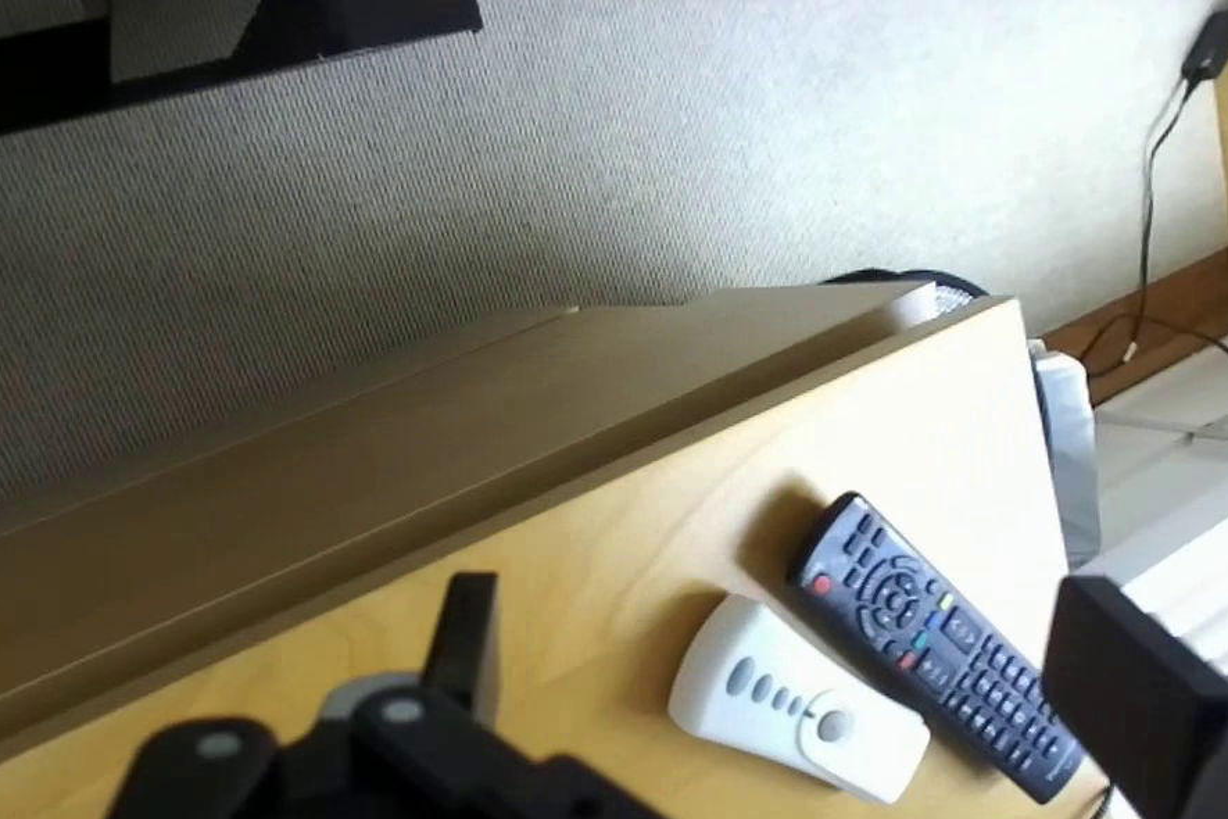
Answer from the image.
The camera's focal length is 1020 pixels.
true width of the dark remote seen at (937, 646): 2 inches
depth of the dark remote seen at (937, 646): 18 inches
camera range to the white remote seen at (799, 701): 16 inches
